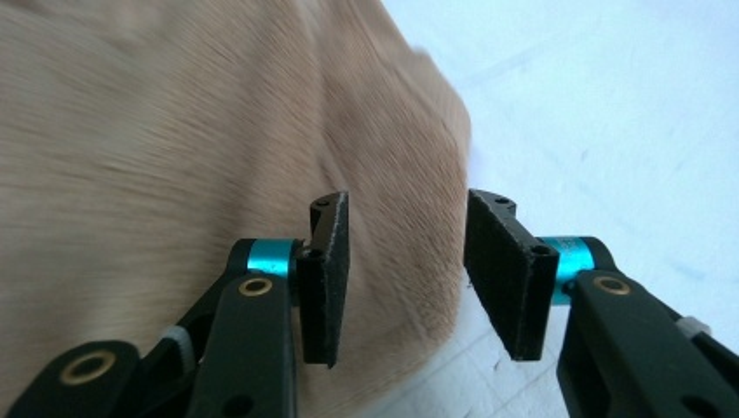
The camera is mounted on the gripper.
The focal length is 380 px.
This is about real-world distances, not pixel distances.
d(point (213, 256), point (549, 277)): 0.10 m
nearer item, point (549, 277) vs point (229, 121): Point (549, 277)
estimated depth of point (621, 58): 0.19 m
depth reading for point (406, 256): 0.13 m
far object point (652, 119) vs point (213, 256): Point (652, 119)
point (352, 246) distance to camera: 0.13 m
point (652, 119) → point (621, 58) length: 0.04 m
